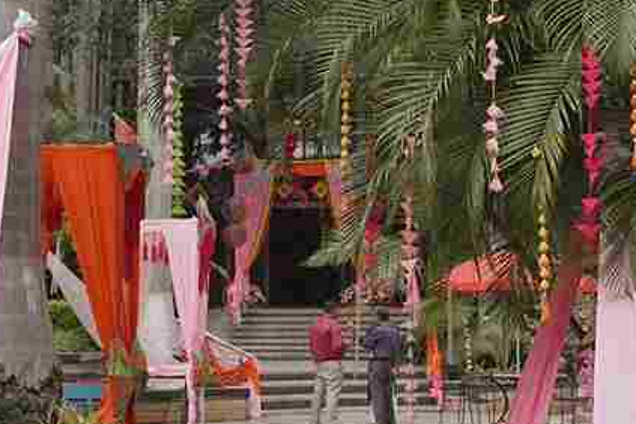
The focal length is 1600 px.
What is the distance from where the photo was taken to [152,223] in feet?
62.3

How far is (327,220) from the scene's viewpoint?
1400 inches

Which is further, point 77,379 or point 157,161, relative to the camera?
point 157,161

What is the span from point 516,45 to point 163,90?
4735mm

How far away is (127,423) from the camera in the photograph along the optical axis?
44.8 ft

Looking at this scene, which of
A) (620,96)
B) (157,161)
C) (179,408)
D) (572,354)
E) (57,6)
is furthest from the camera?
(57,6)

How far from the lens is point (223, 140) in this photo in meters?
13.1

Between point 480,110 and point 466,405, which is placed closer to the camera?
point 480,110

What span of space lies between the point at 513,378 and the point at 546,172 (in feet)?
38.7

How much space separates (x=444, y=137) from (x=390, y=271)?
8.33 feet

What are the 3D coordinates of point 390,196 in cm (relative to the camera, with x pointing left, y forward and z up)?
(-48, 1071, 11)

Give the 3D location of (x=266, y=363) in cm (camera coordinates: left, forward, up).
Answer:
(91, 2848, -268)

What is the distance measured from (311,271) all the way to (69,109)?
1405 centimetres

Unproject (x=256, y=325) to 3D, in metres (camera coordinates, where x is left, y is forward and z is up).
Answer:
(1.22, 31.68, -2.24)

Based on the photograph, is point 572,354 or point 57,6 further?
point 57,6

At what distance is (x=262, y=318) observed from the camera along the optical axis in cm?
3268

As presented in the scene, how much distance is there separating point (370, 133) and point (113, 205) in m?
4.35

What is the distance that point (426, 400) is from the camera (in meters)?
24.9

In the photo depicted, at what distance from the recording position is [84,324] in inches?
846

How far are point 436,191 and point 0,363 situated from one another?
3.16 meters

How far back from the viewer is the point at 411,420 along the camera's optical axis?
18.1 meters

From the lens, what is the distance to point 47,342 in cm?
1093

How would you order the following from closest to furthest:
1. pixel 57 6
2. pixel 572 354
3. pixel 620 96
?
pixel 620 96
pixel 572 354
pixel 57 6
